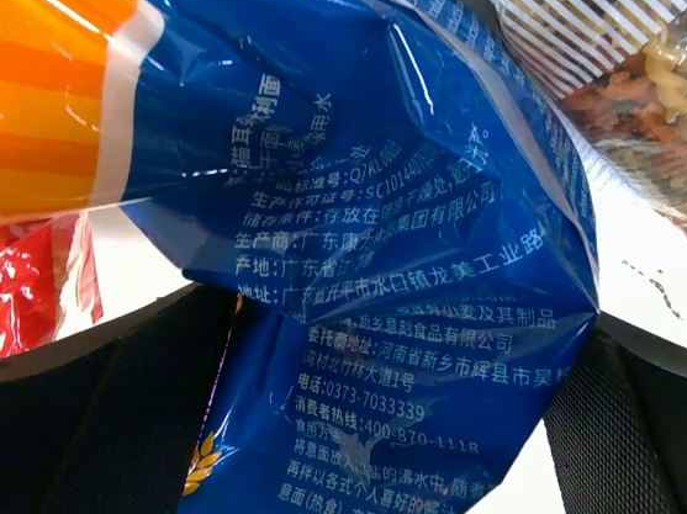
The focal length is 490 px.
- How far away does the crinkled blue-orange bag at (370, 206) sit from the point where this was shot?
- 8.8 cm
